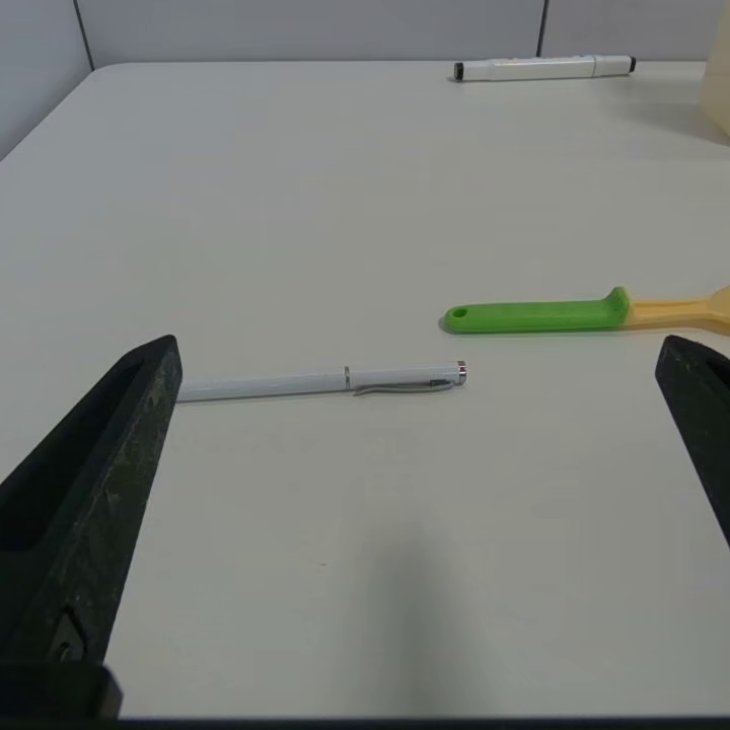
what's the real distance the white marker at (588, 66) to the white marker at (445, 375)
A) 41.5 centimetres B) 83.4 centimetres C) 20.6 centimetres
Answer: A
